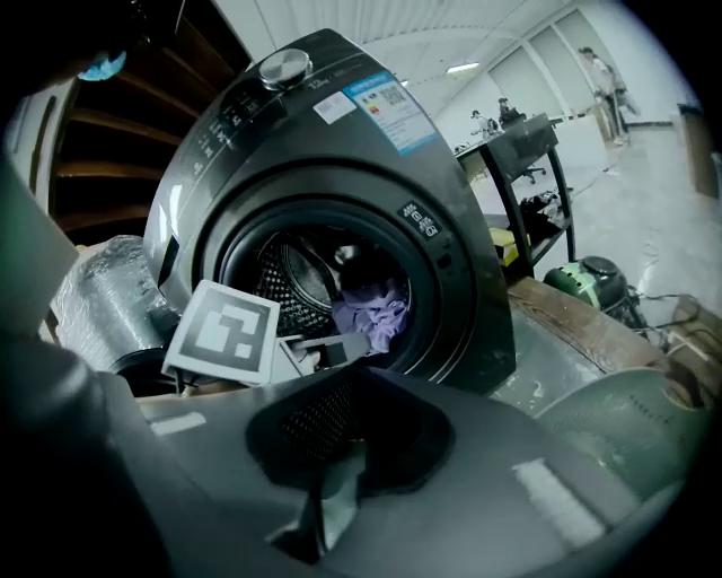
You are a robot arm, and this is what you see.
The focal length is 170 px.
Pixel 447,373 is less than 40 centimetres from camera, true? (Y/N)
Y.
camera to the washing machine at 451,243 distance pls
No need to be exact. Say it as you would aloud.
Twenty centimetres.
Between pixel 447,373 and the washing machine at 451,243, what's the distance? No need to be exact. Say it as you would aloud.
Twenty-four centimetres.
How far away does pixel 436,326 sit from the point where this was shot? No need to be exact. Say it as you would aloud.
Twenty-six centimetres.
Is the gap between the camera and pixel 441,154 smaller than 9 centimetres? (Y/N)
N.
